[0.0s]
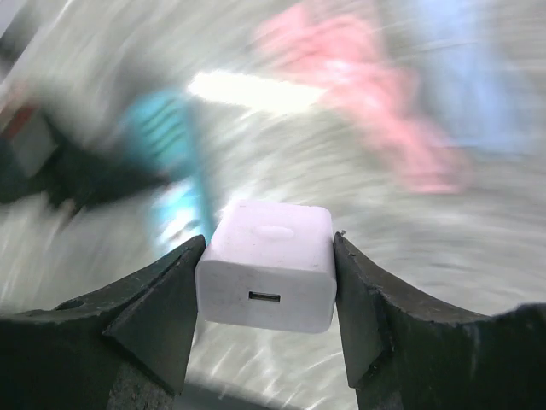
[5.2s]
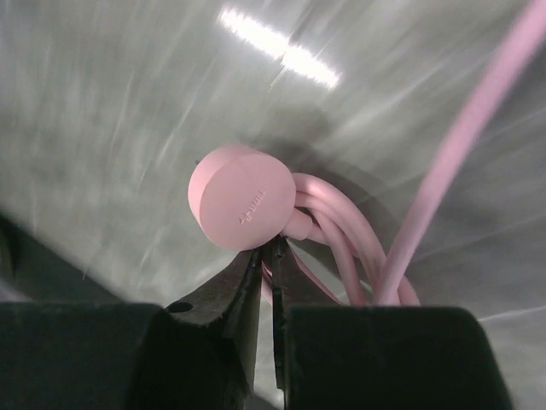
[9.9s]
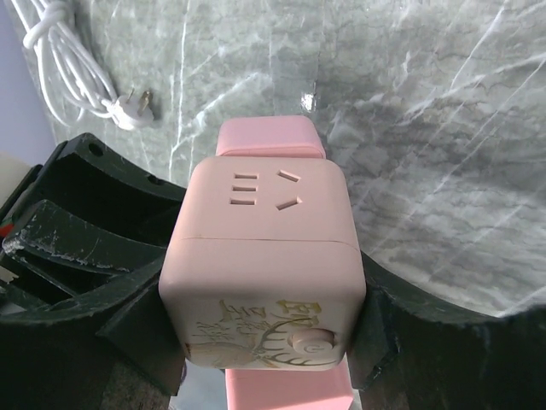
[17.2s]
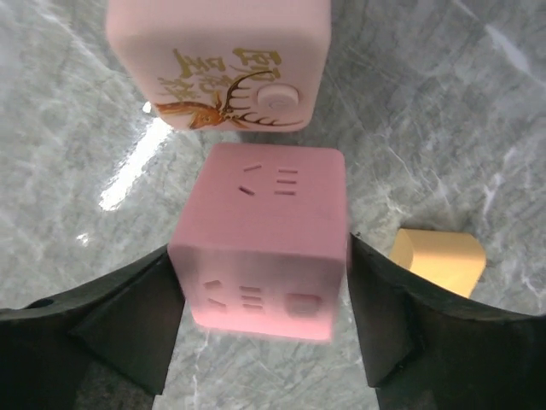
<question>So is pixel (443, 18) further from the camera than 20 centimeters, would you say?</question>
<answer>No</answer>
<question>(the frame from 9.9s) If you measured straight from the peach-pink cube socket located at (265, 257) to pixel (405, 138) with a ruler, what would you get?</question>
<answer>13.0 centimeters</answer>
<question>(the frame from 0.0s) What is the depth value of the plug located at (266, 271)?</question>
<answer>12.1 centimeters</answer>
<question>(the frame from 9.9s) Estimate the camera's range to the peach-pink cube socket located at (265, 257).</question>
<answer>9.0 centimeters</answer>
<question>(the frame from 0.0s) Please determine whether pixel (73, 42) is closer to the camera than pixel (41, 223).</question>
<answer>Yes</answer>
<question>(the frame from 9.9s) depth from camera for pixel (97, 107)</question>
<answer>36.2 centimeters</answer>
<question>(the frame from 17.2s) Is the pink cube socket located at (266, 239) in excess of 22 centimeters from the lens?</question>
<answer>No</answer>
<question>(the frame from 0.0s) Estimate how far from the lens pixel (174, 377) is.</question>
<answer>10.6 centimeters</answer>
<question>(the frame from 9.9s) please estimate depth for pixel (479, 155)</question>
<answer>16.5 centimeters</answer>
